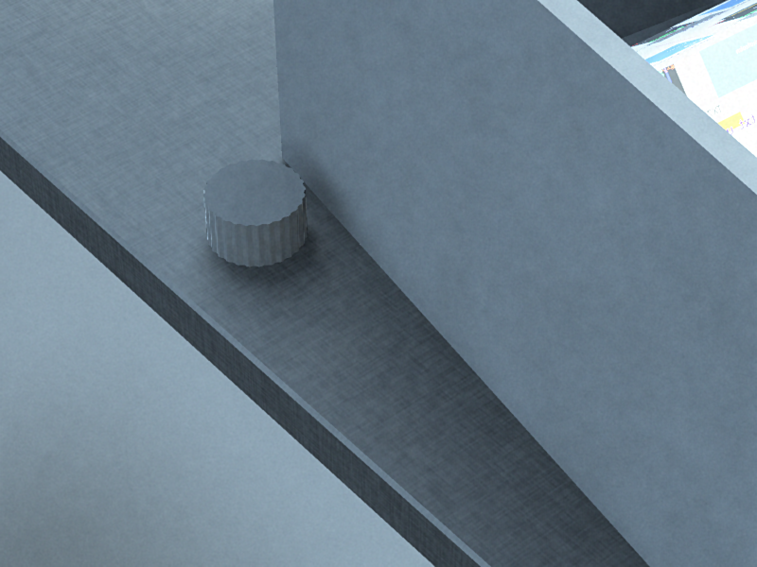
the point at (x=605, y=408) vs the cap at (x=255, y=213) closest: the point at (x=605, y=408)
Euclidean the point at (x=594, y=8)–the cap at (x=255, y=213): 223 millimetres
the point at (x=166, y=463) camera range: 1835 millimetres
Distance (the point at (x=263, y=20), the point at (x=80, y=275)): 886 millimetres
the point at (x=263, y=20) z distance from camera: 1155 millimetres
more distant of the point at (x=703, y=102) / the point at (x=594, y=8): the point at (x=594, y=8)
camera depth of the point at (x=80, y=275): 2006 millimetres
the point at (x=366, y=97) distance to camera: 957 millimetres
